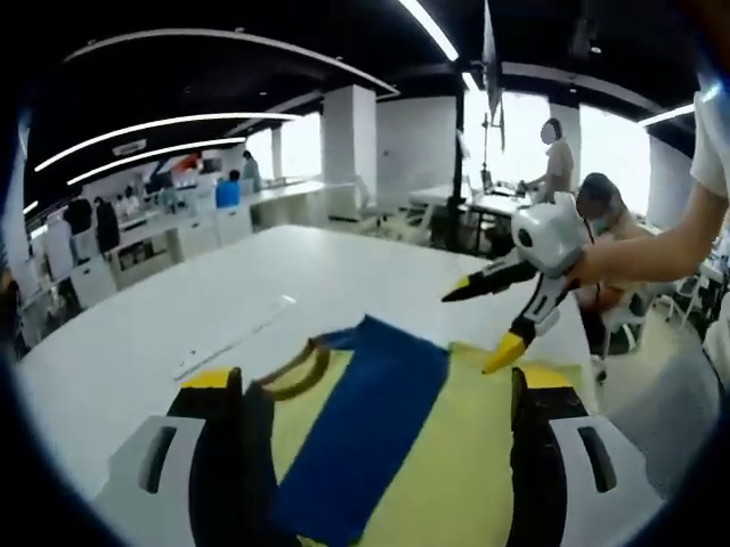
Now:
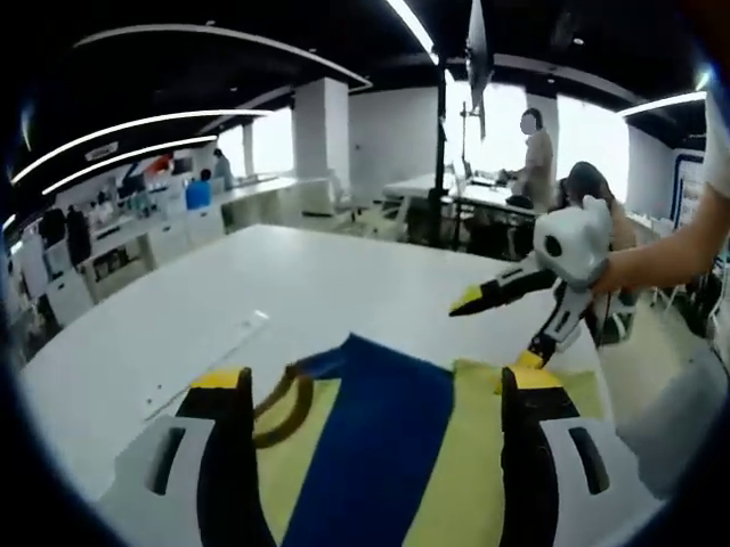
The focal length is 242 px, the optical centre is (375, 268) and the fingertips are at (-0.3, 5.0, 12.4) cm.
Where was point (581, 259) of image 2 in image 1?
[551, 248]
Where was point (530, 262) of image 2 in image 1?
[513, 256]
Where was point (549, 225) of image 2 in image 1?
[521, 219]
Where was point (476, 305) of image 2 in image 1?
[464, 293]
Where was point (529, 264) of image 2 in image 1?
[511, 258]
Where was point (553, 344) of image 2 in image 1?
[532, 326]
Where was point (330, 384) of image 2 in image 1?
[344, 354]
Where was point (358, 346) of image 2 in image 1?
[372, 326]
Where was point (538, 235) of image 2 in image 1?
[514, 229]
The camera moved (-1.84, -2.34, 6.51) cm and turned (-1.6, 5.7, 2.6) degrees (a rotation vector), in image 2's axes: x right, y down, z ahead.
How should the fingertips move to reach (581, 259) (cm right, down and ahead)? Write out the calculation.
Same point in image 1: (551, 248)
Lens distortion: too large to triangulate
Depth by eye: about 15.7 cm
Right of the camera: about 18.3 cm
Down from the camera: about -0.8 cm
Offset = (right, down, depth) - fingertips = (18.3, -0.8, 15.7) - (-0.3, 5.0, 12.4) = (18.6, -5.8, 3.3) cm
Is that point where the fingertips would close? no
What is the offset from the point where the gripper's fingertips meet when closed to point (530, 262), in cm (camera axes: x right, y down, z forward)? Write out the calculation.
Same point in image 1: (513, 256)
Lens distortion: too large to triangulate
Depth by eye: about 23.8 cm
Right of the camera: about 18.0 cm
Down from the camera: about -0.7 cm
Offset = (right, down, depth) - fingertips = (18.0, -0.7, 23.8) - (-0.3, 5.0, 12.4) = (18.3, -5.7, 11.4) cm
Is that point where the fingertips would close? no
